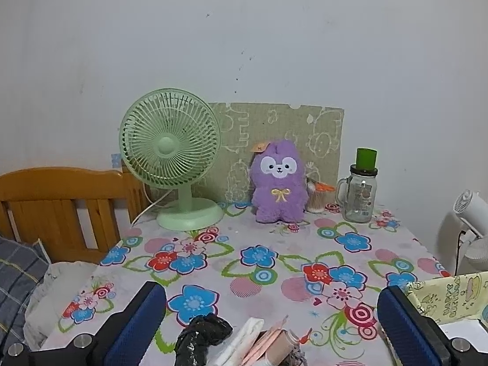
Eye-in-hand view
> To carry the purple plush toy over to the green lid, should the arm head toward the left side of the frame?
no
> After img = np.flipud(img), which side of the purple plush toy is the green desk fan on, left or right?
left
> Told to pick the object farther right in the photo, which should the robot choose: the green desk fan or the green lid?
the green lid
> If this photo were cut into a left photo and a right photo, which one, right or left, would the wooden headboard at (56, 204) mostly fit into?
left
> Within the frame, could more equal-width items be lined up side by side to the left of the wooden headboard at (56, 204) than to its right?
no
